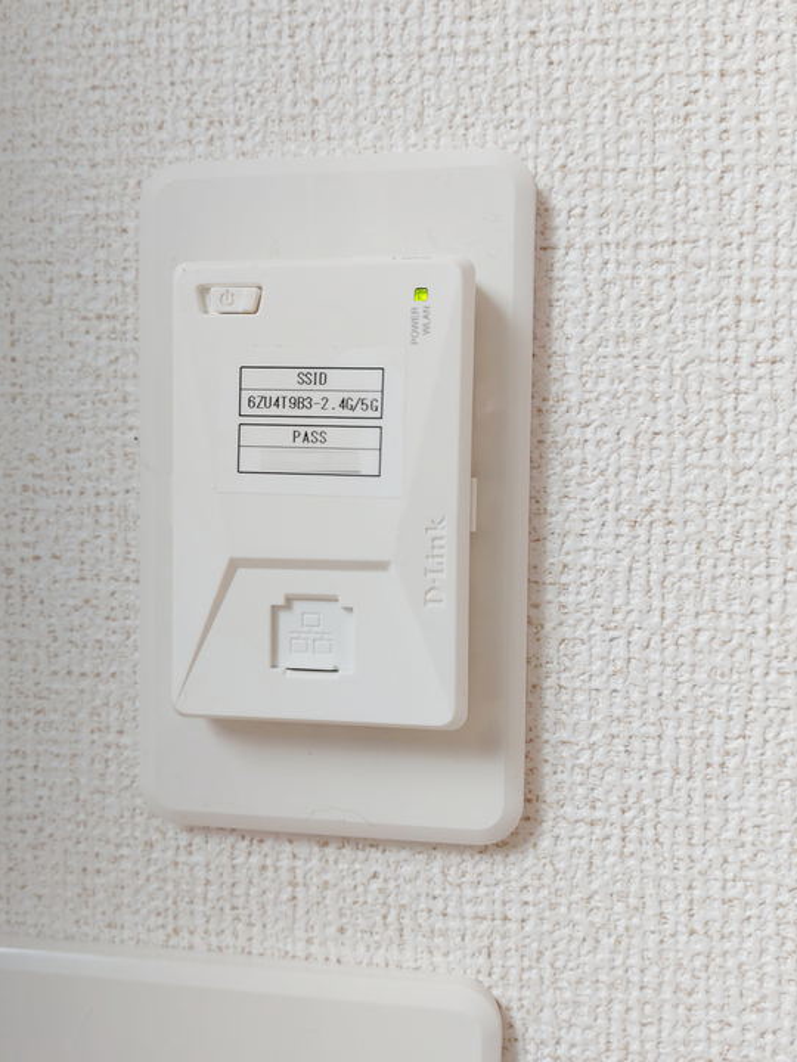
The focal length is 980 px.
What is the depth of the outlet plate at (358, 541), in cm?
16.6
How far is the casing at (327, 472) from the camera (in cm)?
16.6
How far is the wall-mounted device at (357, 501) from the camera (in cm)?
16.6
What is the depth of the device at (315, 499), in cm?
16.6
